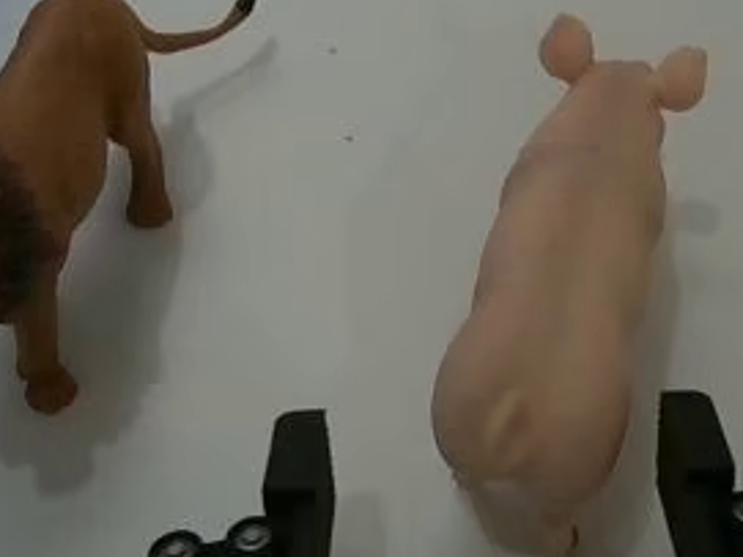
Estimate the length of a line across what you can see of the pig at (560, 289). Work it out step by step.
Physical size ≈ 2.8 cm
Opposite edges: (479, 269), (647, 311)
Apparent size = √((647 − 479)² + (311 − 269)²) = 173 px
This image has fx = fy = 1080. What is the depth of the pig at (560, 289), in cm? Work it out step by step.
Depth = focal length × physical size ÷ apparent size = 1080 × 2.8 ÷ 173 = 17.5 cm
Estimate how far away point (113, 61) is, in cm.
20.1
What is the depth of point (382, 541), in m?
0.189
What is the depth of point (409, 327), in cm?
21.5
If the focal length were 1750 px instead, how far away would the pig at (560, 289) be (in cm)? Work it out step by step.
Depth = focal length × physical size ÷ apparent size = 1750 × 2.8 ÷ 173 = 28.3 cm
